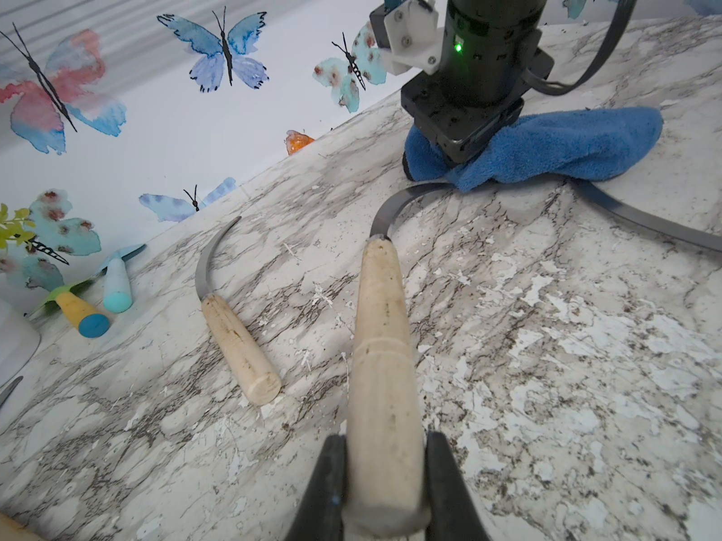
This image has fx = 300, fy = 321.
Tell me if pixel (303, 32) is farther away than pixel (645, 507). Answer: Yes
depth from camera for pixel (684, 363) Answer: About 0.147 m from the camera.
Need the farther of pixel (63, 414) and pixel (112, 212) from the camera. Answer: Farther: pixel (112, 212)
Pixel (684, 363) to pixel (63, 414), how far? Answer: My estimate is 0.446 m.
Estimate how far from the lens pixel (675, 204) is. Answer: Close to 0.211 m.
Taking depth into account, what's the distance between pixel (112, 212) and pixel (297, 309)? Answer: Looks like 0.397 m.
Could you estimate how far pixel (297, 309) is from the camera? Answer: Around 0.263 m.
